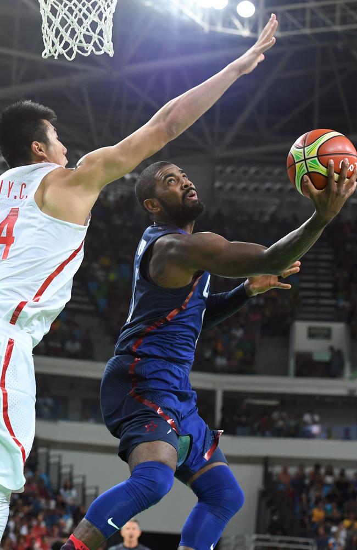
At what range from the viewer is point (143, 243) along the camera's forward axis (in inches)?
183

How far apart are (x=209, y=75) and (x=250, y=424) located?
1221 cm

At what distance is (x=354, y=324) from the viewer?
78.6 ft

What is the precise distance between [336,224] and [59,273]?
88.1 feet

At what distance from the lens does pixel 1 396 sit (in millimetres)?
3455

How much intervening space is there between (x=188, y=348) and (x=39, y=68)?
838 inches

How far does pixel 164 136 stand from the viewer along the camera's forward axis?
3850mm

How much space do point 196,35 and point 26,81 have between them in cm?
710

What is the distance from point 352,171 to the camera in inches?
151

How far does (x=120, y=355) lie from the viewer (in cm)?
454

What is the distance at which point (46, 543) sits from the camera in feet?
50.0

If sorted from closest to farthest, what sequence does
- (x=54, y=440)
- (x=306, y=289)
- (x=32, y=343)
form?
(x=32, y=343) → (x=54, y=440) → (x=306, y=289)

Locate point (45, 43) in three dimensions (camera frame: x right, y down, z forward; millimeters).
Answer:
(-954, -1666, 5410)

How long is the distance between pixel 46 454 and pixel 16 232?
57.8ft

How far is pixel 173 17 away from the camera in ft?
65.9

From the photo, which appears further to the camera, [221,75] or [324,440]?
[324,440]

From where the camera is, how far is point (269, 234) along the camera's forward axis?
2888cm

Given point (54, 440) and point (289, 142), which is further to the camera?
point (289, 142)

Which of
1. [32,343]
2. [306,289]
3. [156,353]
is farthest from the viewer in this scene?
[306,289]

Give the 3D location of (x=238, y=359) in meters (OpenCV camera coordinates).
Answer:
(1.84, 2.59, 22.95)

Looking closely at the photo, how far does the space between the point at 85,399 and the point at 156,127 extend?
63.2ft

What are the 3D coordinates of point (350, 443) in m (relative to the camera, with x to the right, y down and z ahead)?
(5.00, 4.87, 21.83)

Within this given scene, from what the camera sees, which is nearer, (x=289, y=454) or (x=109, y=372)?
(x=109, y=372)
